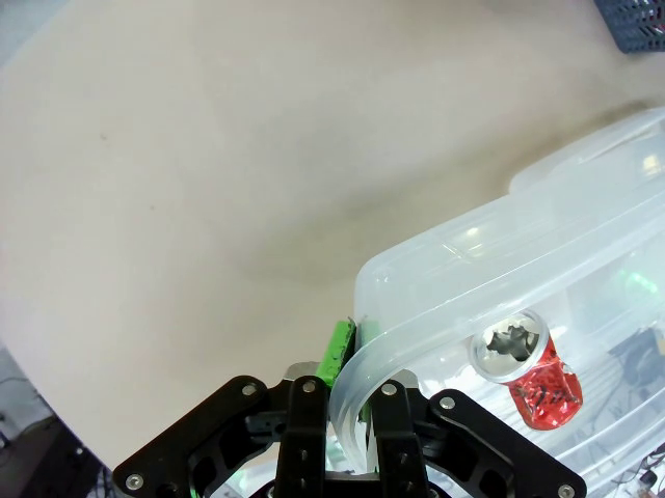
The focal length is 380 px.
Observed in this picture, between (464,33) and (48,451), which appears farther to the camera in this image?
(48,451)

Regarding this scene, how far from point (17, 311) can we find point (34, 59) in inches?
12.29

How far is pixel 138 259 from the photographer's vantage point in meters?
0.356

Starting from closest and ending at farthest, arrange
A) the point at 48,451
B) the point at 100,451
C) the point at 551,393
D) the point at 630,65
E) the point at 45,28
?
the point at 551,393, the point at 45,28, the point at 630,65, the point at 100,451, the point at 48,451

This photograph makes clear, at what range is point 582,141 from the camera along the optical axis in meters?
0.347

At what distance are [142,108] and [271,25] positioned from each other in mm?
146

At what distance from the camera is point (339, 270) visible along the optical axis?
0.373 meters

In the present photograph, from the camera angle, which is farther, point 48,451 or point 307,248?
point 48,451

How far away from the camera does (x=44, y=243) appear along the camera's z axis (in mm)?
341

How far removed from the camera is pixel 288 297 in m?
0.378

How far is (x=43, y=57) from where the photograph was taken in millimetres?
281

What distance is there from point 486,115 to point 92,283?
1.489ft

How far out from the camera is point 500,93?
331 millimetres

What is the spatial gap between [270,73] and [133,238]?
0.212m

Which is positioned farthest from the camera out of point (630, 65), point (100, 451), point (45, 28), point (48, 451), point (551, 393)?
point (48, 451)

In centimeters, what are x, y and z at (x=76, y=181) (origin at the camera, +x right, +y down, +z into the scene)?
(-26.8, -7.7, 32.6)

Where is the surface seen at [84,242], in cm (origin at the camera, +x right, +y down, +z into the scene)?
(-26.7, -1.3, 34.5)

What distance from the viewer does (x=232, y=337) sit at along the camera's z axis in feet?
1.272

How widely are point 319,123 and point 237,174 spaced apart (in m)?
0.090

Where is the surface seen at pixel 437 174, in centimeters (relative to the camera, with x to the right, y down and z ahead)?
(10.3, -7.8, 35.2)

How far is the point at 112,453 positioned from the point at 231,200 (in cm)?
42.5

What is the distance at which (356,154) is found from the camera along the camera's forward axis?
0.341 metres
